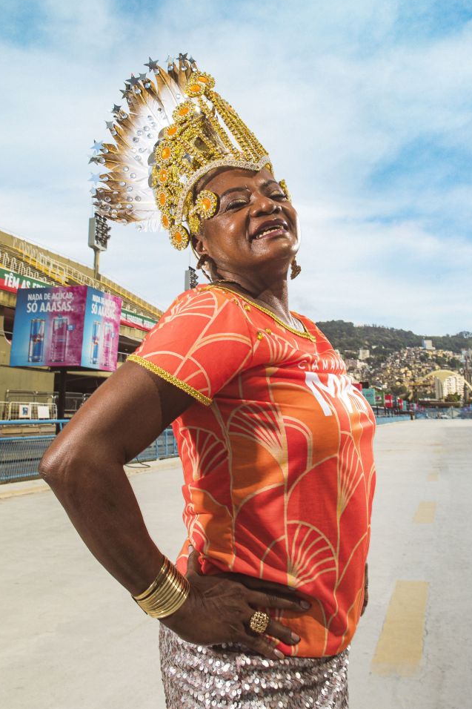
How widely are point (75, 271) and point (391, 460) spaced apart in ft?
91.1

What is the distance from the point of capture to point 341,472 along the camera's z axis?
3.98 ft

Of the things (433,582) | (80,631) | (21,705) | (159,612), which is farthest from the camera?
(433,582)

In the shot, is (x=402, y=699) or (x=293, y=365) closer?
(x=293, y=365)

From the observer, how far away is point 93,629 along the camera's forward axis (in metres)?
3.46

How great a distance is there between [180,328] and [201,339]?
0.16ft

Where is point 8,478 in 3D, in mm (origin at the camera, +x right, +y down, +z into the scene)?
(-4123, 2250, 9861)

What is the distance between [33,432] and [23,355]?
914 cm

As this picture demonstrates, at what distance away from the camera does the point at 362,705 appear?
8.34ft

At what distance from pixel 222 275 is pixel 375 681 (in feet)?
7.82

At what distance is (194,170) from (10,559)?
4.61 meters

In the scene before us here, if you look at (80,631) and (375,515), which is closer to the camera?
(80,631)

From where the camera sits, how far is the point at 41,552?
5.27m

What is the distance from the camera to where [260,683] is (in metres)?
1.11

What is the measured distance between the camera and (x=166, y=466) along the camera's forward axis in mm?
13835

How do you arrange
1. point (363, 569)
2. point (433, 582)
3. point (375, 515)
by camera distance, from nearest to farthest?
point (363, 569), point (433, 582), point (375, 515)

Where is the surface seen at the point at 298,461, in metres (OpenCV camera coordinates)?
(0.13, 0.22, 1.14)

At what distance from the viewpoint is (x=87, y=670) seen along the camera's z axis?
2902 millimetres

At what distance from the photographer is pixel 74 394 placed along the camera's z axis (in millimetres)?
29488

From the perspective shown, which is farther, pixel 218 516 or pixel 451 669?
pixel 451 669

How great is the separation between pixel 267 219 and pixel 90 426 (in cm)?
77

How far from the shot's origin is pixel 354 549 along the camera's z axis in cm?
127

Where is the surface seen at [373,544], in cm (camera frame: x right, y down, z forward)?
(134, 186, 534)
